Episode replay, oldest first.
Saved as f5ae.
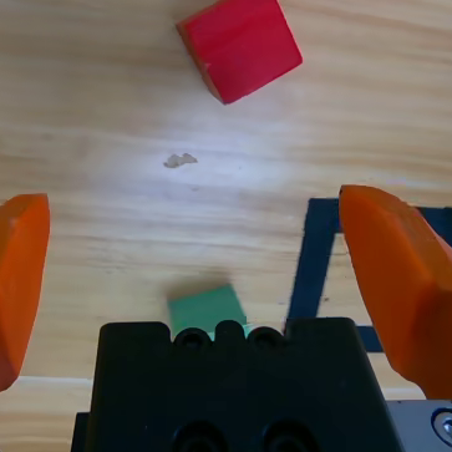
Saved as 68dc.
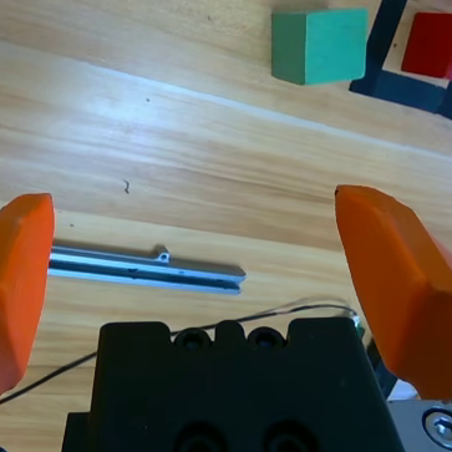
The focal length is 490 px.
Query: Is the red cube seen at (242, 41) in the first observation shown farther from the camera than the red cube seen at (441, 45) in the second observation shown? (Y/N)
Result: N
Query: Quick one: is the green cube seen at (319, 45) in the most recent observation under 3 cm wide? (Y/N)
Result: N
